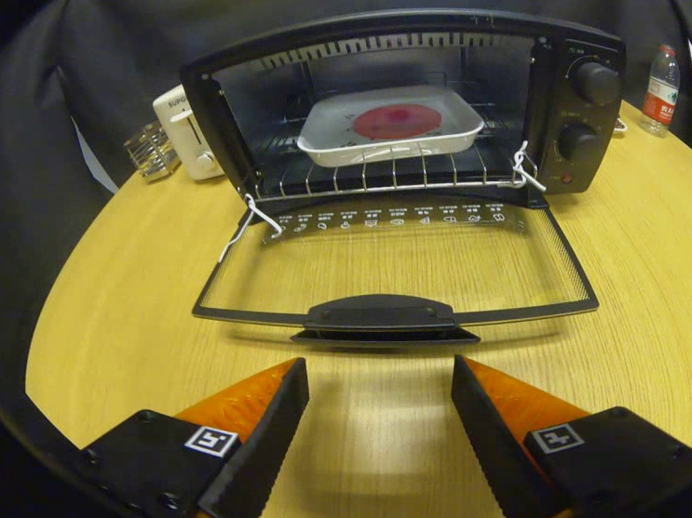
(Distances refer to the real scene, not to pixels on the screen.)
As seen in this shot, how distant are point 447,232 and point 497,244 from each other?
4.1 cm

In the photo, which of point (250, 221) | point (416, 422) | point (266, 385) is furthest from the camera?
point (250, 221)

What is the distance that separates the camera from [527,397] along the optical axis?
9.2 centimetres

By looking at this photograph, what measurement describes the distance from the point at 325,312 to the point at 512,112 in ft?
0.798

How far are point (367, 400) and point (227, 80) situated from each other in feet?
0.892

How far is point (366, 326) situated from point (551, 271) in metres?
0.147

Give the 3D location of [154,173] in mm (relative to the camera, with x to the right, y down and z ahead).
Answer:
(-330, -159, 424)

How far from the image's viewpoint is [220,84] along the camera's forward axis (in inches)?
6.85

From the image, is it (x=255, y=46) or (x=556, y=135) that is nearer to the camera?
(x=255, y=46)

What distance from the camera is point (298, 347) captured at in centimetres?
19.9

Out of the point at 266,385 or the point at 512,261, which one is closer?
the point at 266,385

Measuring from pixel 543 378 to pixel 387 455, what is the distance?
109mm

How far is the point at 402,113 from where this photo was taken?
23.9cm

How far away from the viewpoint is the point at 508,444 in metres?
0.067

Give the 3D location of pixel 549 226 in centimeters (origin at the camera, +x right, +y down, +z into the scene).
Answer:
(14.4, -2.6, 18.3)

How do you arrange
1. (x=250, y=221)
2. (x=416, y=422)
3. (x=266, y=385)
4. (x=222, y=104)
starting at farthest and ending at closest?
(x=250, y=221) > (x=222, y=104) > (x=416, y=422) > (x=266, y=385)

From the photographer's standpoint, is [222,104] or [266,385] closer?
[266,385]

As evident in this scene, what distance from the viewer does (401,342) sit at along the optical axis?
163 millimetres

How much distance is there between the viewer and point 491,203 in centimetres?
23.6

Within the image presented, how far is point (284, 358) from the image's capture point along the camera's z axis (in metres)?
0.196

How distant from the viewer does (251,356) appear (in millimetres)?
202

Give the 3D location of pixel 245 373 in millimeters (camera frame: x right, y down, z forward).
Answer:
(-73, 92, 195)
